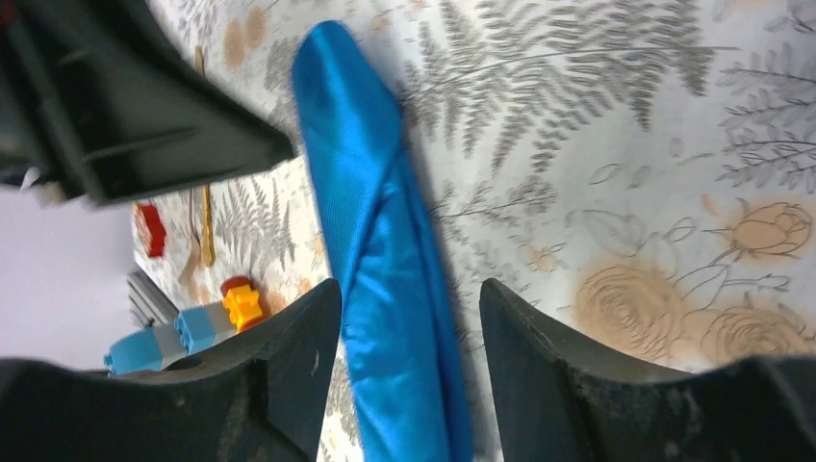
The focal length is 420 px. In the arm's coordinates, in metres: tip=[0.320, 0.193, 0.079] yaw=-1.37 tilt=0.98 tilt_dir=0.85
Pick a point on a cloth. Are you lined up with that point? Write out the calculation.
Cloth: pixel (383, 257)
Where the gripper would land if it went straight down: (511, 256)
Gap right in the picture ≈ -0.059 m
Gap up in the picture ≈ -0.003 m
Picture right, in the arm's axes = (cos(yaw), sin(yaw)) = (cos(-1.37), sin(-1.37)) = (0.199, -0.980)
Picture up, in the arm's axes = (-sin(yaw), cos(yaw)) = (0.980, 0.199)
Move = gap right * picture right + gap up * picture up = -0.059 * (0.199, -0.980) + (-0.003) * (0.980, 0.199) = (-0.015, 0.057) m
Goal = tip + move = (0.320, 0.193) + (-0.015, 0.057) = (0.305, 0.250) m
Distance to move = sqrt((-0.015)^2 + 0.057^2) = 0.059 m
Lined up (within 0.02 m)? 0.059 >= 0.02, so no
